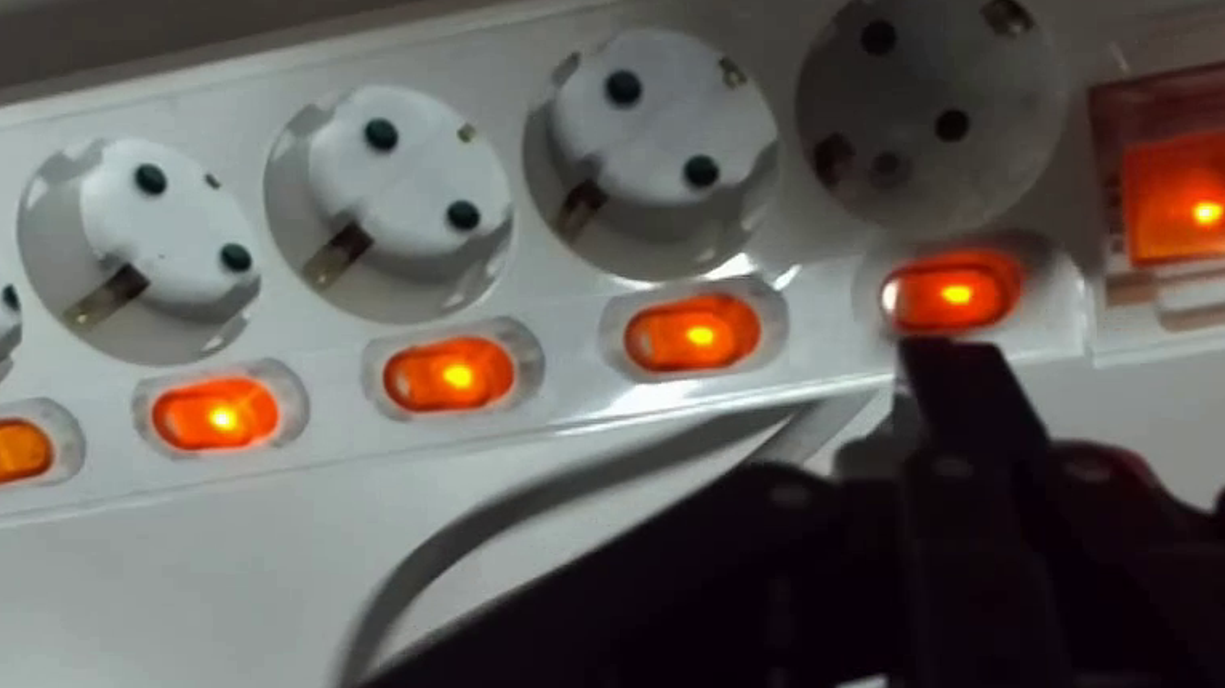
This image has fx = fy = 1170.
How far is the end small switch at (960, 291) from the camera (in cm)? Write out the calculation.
Real size: about 2.3 cm
Edges: (884, 310), (1025, 276)
Size in pixels = sqrt((1025 - 884)^2 + (310 - 276)^2) = 145 px
Distance from the camera = focal length * real size / size in pixels = 1170 * 2.3 / 145 = 18.6 cm
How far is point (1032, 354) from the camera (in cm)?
19.2
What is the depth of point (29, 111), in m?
0.179
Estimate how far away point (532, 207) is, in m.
0.183
